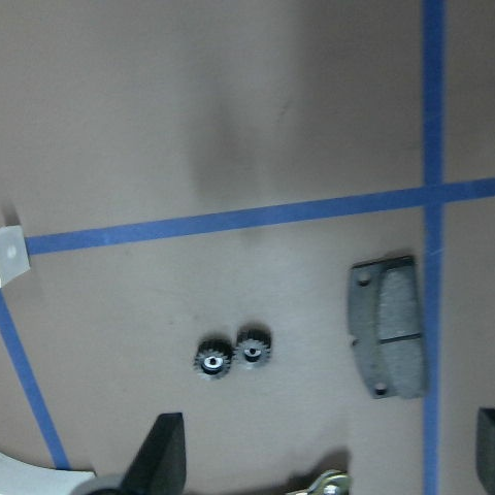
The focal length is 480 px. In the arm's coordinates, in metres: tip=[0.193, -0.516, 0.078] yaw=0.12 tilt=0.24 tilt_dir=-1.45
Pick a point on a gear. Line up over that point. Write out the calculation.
Gear: at (216, 353)
Where the gripper would land: (313, 283)
Gap right in the image ≈ -0.056 m
Gap up in the image ≈ -0.039 m
Image right, in the arm's axes = (cos(yaw), sin(yaw)) = (cos(0.12), sin(0.12)) = (0.993, 0.120)
Image up, in the arm's axes = (-sin(yaw), cos(yaw)) = (-0.120, 0.993)
Move = gap right · image right + gap up · image up = -0.056 · (0.993, 0.120) + (-0.039) · (-0.120, 0.993) = (-0.051, -0.045) m
New position = tip + move = (0.193, -0.516) + (-0.051, -0.045) = (0.142, -0.561) m
Distance to move = √((-0.051)² + (-0.045)²) = 0.068 m
Lined up before the move (within 0.02 m)? 0.068 ≥ 0.02, so no
